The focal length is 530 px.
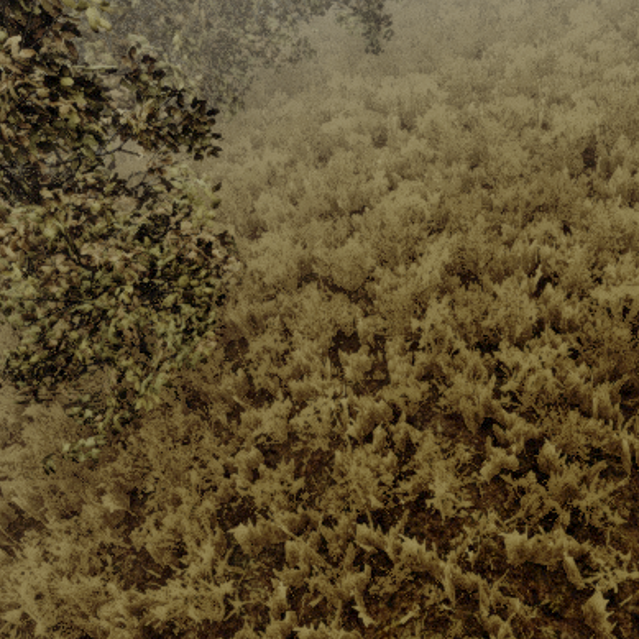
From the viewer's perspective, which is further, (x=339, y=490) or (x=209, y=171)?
(x=209, y=171)

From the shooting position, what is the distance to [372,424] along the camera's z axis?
4518mm

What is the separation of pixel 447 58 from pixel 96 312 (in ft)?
26.4

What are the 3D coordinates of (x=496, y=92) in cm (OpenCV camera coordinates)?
(294, -372, 859)

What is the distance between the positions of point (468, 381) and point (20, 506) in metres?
3.90

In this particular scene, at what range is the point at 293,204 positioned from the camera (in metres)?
7.90

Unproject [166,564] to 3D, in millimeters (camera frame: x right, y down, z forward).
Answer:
(-1119, 1819, 3920)

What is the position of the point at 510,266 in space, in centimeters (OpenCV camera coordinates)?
(202, -55, 544)

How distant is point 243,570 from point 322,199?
4.63 meters

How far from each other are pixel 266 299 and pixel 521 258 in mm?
2838

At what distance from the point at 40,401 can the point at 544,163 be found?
666 cm

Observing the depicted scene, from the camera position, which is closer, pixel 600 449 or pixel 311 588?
pixel 311 588

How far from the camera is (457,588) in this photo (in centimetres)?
342

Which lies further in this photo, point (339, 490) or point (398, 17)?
point (398, 17)

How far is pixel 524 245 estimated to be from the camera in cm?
529

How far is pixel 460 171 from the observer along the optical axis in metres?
7.02

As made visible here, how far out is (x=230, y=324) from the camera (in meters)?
5.76

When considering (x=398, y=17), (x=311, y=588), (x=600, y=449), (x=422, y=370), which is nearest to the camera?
(x=311, y=588)

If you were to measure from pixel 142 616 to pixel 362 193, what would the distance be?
17.8 feet

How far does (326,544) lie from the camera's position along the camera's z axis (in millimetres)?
3884

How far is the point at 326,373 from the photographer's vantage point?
16.5 ft

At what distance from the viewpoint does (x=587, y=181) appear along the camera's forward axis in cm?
596

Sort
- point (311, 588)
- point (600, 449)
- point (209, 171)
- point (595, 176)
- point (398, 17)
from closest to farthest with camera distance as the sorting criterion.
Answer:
point (311, 588), point (600, 449), point (595, 176), point (209, 171), point (398, 17)
